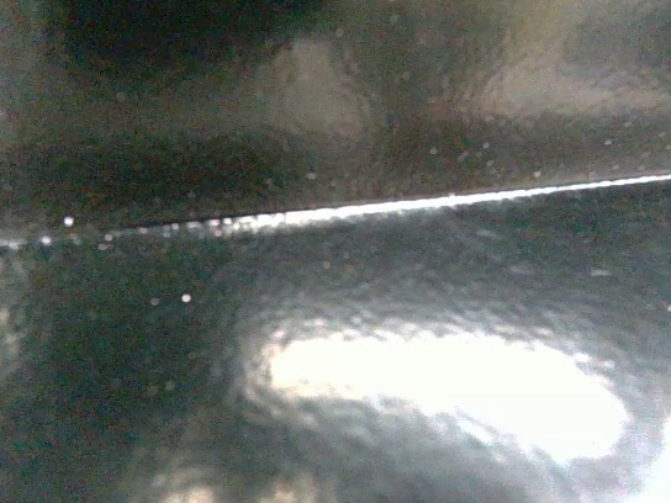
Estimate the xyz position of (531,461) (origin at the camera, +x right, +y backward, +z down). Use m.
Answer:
(0.012, -0.029, 0.013)

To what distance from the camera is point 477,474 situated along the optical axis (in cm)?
2.9

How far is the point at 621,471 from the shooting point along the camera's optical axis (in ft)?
0.096

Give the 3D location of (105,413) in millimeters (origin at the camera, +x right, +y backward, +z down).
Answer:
(-16, -32, 11)

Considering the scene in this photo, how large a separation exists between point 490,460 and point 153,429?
22 mm

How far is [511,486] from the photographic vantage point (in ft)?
0.093

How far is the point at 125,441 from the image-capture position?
0.101 feet

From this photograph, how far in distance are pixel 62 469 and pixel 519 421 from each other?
0.096 ft

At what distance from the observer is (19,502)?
0.026 m

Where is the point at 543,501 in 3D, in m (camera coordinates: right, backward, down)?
(0.012, -0.028, 0.014)

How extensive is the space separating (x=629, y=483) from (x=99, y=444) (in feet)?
0.111

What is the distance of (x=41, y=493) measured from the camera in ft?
0.087

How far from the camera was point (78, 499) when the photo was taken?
28 mm

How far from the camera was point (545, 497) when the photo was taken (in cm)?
2.8

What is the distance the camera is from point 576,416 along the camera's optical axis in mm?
33
